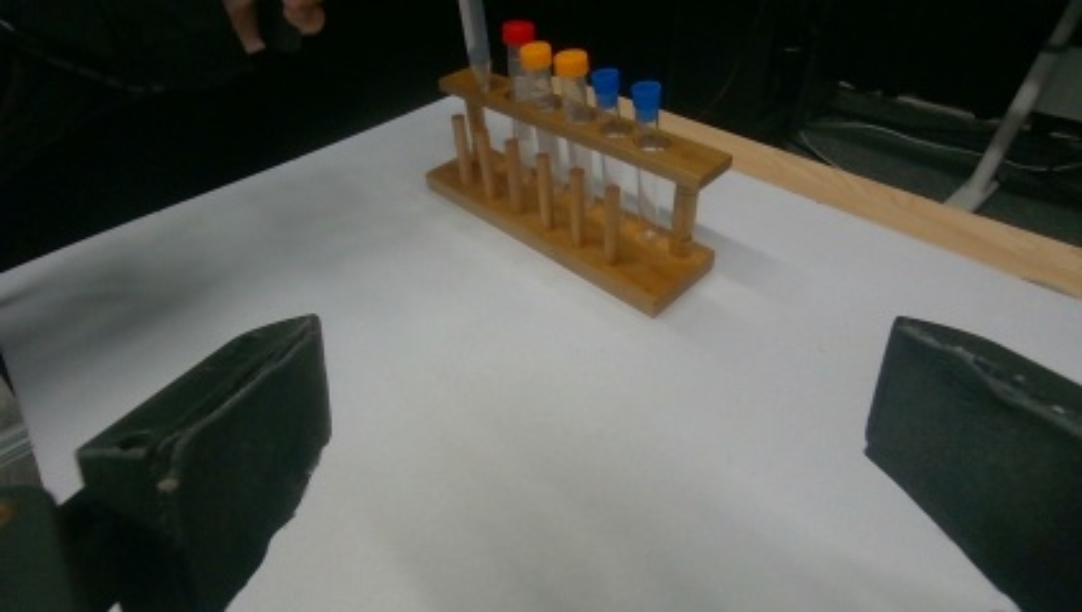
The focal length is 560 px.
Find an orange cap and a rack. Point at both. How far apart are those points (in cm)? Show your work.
Orange cap: at (572, 62), depth ≈ 34.5 cm
Rack: at (644, 263), depth ≈ 36.7 cm
Difference across the image ≈ 13.3 cm
Depth difference = 36.7 − 34.5 = 2.2 cm
Straight-line distance = √(difference across the image² + depth difference²) = √(13.3² + 2.2²) = 13.5 cm
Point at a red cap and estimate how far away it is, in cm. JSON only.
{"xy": [516, 29], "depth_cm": 37.6}
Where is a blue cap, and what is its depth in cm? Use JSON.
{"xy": [606, 75], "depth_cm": 33.1}
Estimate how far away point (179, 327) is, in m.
0.366
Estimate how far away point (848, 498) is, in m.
0.256
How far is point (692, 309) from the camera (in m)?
0.353
